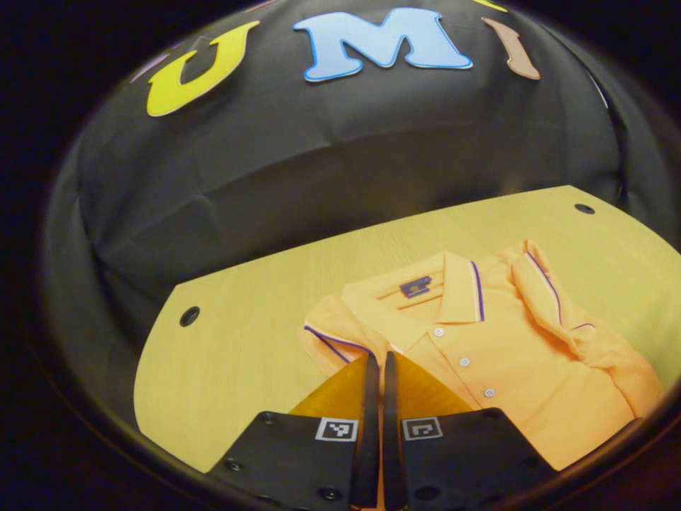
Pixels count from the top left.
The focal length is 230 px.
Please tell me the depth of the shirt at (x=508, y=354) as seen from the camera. about 148 millimeters
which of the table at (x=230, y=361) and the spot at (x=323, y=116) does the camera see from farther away the spot at (x=323, y=116)
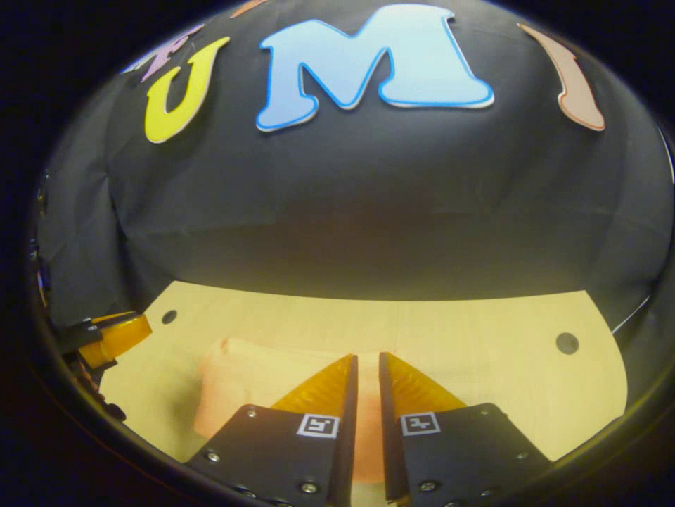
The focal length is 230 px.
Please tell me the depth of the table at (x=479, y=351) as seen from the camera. about 267 millimeters
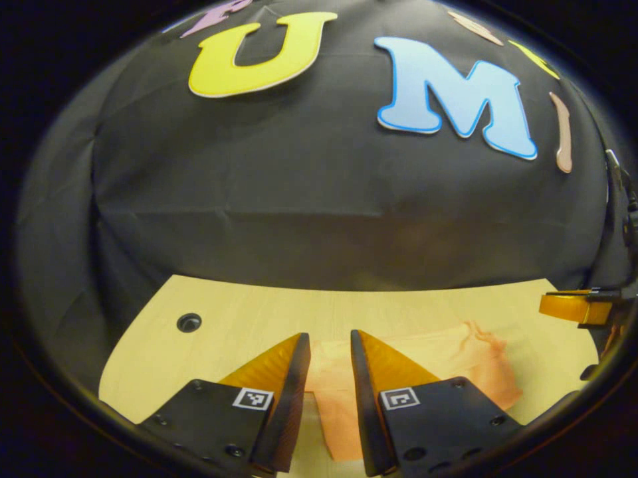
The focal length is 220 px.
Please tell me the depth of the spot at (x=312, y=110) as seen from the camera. about 335 millimeters
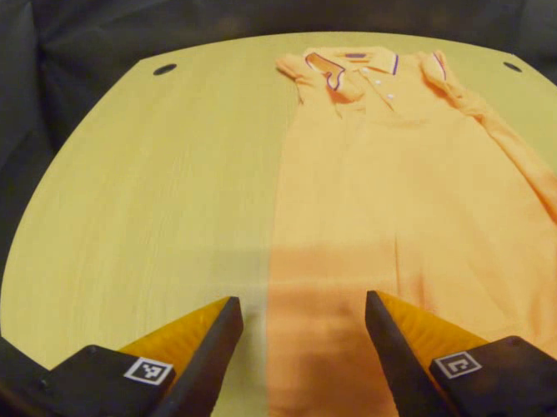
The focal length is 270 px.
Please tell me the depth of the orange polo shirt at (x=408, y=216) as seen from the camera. about 216 millimeters
